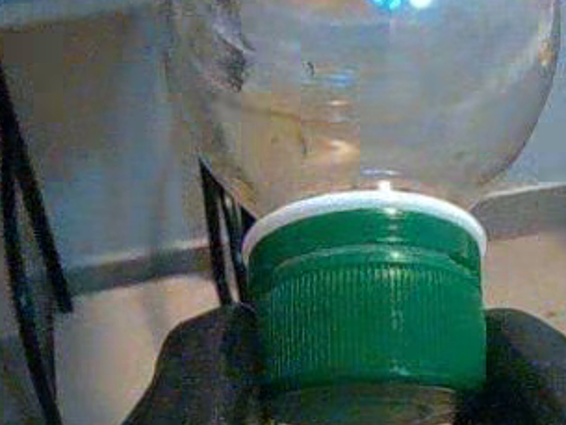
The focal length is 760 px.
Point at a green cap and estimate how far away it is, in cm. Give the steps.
Location: (364, 294)
Edges: (258, 324), (482, 309)
Size in the image = √((482 − 258)² + (324 − 309)²) = 225 px
Real size ≈ 2.7 cm
Distance from the camera = focal length × real size ÷ size in the image = 760 × 2.7 ÷ 225 = 9.1 cm
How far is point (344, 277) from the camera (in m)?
0.086
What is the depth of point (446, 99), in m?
0.103
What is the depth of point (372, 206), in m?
0.090
